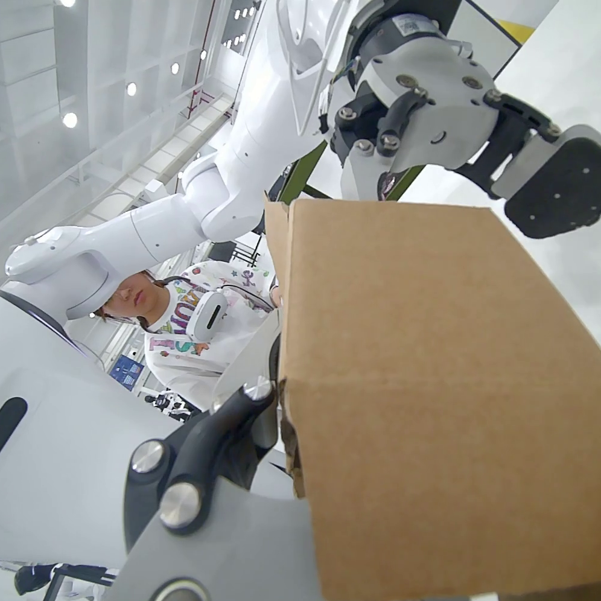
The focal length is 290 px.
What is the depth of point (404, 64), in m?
0.147
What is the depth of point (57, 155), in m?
4.338
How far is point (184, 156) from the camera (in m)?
6.034
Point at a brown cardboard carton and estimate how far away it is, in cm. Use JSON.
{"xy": [455, 412], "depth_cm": 6.0}
